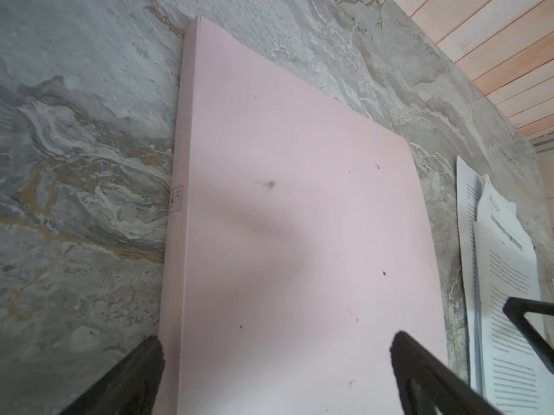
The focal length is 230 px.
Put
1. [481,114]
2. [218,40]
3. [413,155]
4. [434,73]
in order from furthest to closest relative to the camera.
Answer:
[481,114], [434,73], [413,155], [218,40]

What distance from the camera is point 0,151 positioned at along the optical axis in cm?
9.9

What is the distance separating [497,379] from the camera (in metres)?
0.280

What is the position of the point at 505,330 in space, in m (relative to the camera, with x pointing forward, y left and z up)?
(0.315, -0.312, -0.158)

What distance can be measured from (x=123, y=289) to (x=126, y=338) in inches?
0.82

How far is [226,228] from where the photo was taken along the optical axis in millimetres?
117

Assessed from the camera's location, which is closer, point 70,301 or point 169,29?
point 70,301

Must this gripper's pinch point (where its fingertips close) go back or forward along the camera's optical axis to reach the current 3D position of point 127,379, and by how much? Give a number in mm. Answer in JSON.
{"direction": "back", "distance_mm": 22}

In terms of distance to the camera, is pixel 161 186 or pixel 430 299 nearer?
pixel 161 186

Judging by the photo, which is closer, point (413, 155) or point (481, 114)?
point (413, 155)

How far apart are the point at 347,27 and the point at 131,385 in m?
0.317

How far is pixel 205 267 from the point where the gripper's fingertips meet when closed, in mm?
45

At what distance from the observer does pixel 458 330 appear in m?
0.254

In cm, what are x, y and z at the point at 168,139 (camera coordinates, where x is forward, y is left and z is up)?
(13.5, 6.3, 3.6)

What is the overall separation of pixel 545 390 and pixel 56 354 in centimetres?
60.8

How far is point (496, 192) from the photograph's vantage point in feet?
1.290

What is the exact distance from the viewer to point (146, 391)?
0.267 feet

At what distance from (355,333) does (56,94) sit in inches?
8.07

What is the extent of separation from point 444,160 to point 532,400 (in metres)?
0.346

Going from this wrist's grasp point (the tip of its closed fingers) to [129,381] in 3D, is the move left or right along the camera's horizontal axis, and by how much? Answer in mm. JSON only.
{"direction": "left", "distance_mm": 45}

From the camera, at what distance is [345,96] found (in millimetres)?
228

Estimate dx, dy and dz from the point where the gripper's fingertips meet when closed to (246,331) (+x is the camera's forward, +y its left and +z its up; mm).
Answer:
(19, 14, -3)

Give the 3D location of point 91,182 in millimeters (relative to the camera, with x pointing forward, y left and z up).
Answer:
(113, 90, 11)

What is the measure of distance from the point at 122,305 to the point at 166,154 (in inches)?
2.99

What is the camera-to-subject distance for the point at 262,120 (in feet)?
0.477

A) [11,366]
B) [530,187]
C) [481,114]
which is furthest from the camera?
[530,187]

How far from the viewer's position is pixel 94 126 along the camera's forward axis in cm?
11.8
